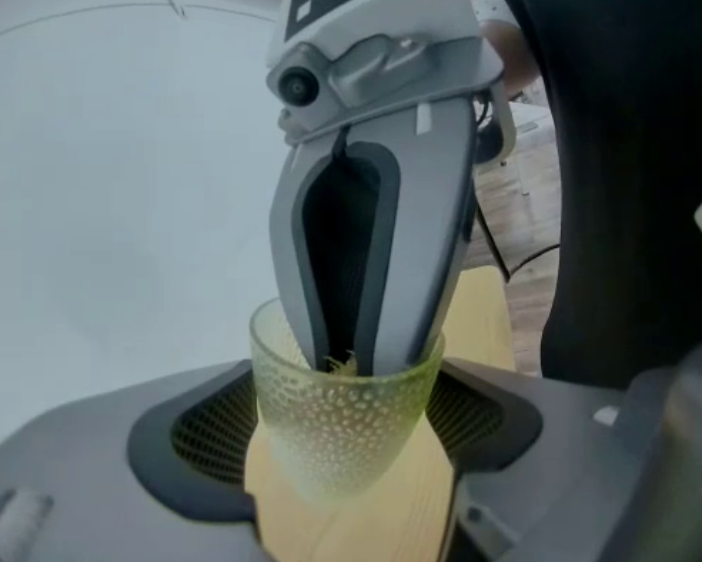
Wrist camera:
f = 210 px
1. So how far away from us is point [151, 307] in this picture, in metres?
0.384 metres
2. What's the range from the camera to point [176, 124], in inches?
16.5 inches
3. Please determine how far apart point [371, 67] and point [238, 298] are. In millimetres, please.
610 millimetres
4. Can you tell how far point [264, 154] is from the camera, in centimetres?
67.5 centimetres
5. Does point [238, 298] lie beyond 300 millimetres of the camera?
Yes
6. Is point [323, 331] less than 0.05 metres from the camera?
No
